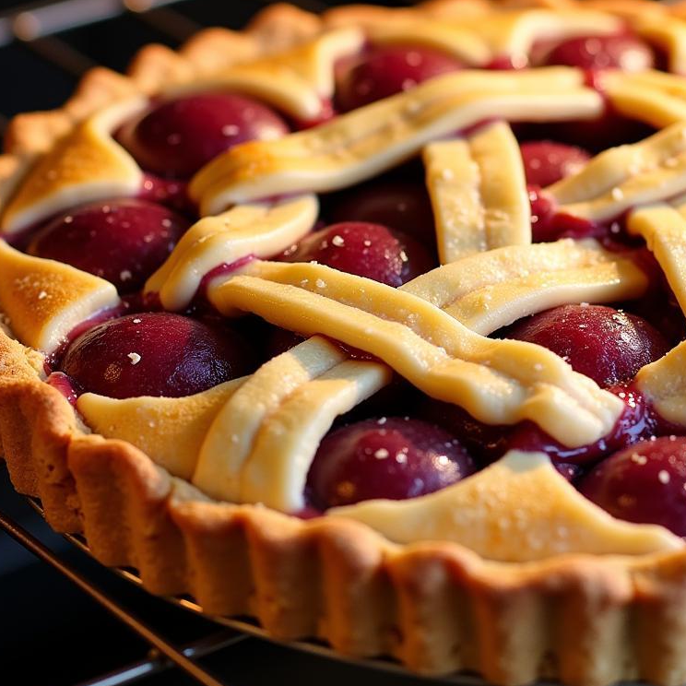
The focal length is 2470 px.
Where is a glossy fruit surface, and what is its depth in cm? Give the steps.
Location: (153, 356)
Edges: (57, 363), (250, 354)
Span in the image = √((250 − 57)² + (363 − 354)²) = 193 px
True span ≈ 3.9 cm
Distance = focal length × true span / span in the image = 2470 × 3.9 / 193 = 49.9 cm
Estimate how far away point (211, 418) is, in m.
0.48
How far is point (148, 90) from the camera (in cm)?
61.3
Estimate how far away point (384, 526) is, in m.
0.46
